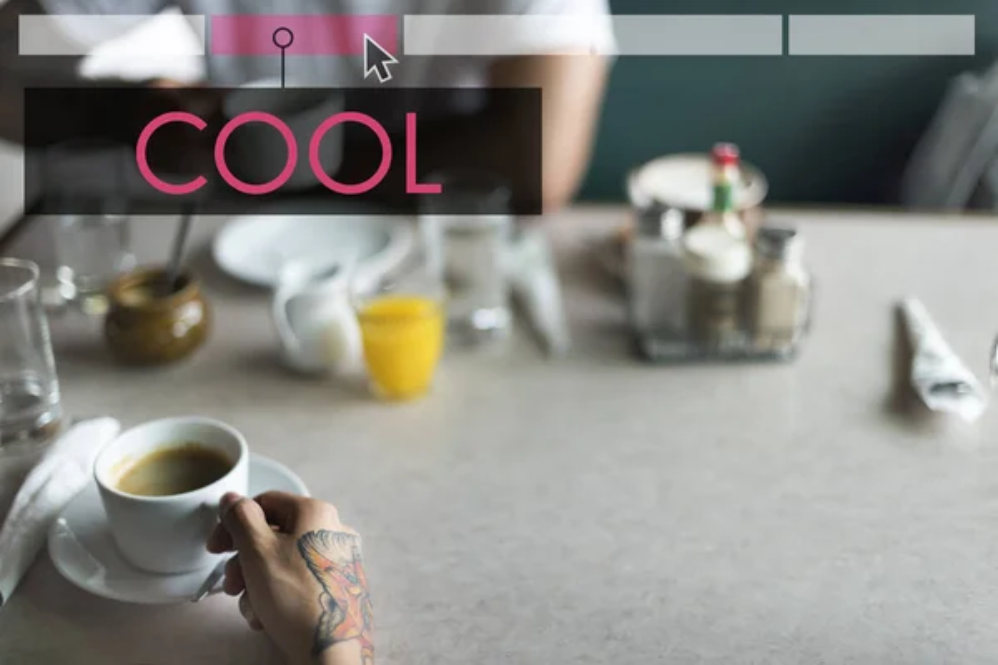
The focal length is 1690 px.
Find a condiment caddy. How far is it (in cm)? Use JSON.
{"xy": [717, 281], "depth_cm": 125.9}
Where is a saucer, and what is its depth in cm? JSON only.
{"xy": [105, 562], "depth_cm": 105.9}
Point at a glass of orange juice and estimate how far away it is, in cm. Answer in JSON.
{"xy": [401, 331], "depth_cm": 123.2}
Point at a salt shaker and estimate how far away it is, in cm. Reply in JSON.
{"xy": [779, 291], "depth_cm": 125.1}
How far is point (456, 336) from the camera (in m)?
1.328
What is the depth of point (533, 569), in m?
1.076
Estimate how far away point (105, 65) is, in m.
1.563
